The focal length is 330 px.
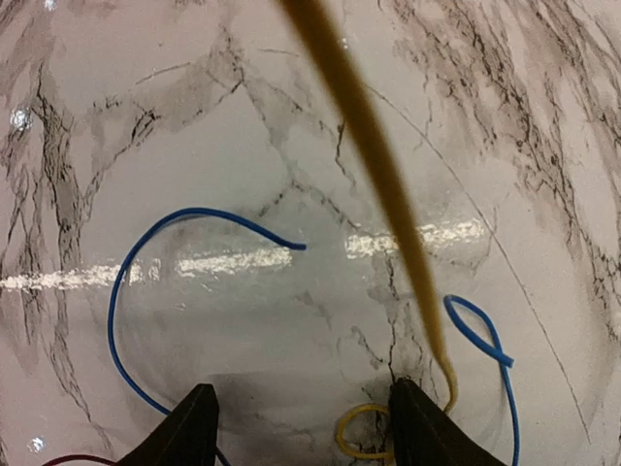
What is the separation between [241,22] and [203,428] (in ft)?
0.452

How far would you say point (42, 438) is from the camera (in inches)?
3.90

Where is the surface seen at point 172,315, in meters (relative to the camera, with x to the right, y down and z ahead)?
(-0.042, 0.027, 0.101)

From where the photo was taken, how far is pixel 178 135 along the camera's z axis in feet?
0.345

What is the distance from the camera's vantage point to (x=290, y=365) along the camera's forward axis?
0.098 m

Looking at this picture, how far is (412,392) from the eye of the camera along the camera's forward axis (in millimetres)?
84

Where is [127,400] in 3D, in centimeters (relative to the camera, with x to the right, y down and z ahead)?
(-6.3, 6.1, 9.9)

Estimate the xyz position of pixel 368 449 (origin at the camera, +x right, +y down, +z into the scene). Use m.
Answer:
(0.022, 0.073, 0.094)

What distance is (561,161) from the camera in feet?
0.323

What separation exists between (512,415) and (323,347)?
0.253 feet

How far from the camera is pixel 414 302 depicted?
0.320 feet

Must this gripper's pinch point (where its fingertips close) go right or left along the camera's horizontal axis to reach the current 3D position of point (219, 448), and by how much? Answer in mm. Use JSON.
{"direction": "left", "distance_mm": 30}

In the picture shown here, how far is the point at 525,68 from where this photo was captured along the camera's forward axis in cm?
10.2

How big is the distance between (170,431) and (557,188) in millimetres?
144

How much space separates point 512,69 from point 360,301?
105 mm

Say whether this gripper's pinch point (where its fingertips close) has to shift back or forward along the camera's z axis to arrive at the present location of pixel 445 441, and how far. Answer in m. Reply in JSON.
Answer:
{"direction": "back", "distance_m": 0.034}

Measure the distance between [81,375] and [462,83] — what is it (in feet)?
0.582

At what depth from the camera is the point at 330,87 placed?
4.09 inches

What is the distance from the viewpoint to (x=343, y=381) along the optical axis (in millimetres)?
97

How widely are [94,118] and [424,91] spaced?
12.2cm

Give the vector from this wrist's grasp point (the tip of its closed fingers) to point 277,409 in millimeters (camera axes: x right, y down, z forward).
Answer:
(-9, 5, 3)

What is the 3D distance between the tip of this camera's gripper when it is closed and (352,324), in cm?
2.8
